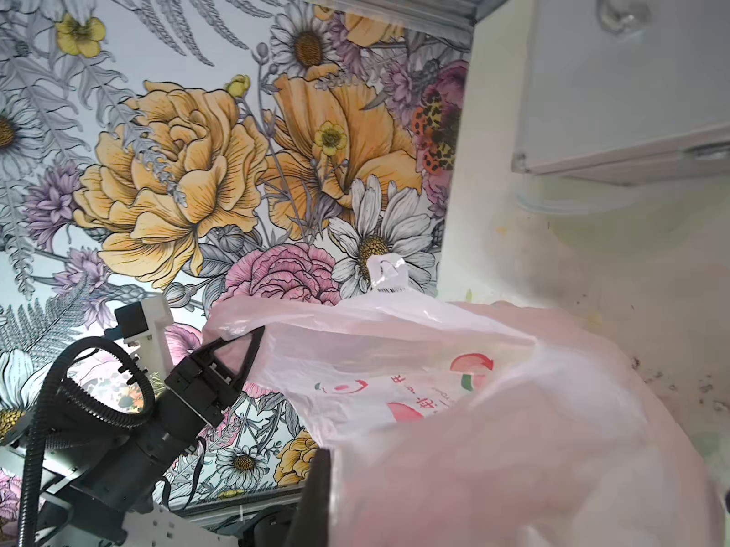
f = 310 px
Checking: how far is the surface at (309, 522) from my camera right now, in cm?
6.2 cm.
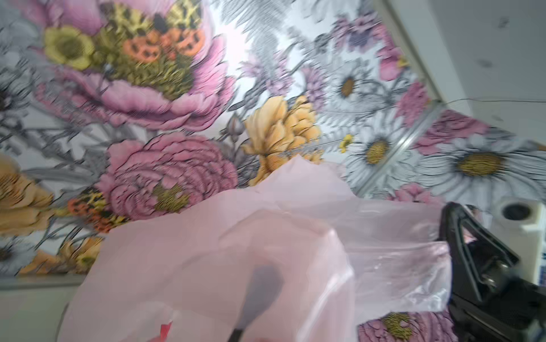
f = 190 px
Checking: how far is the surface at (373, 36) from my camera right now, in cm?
50.8 cm.
